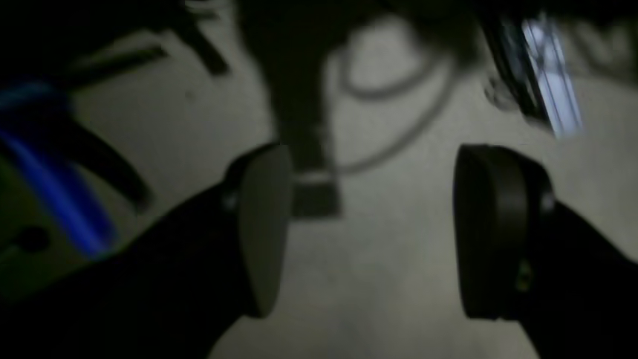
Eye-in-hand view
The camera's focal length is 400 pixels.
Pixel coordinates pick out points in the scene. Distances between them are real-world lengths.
The Euclidean distance from the spot at 495,99 to the spot at 517,348 measures 16.9 centimeters.
Seen from the camera, the spot at 595,71 lies at a depth of 19.2 centimeters.
The spot at 38,207 is at a depth of 28.2 centimeters.
Of the spot at 532,121 and the spot at 517,348, the one sitting further away is the spot at 517,348.
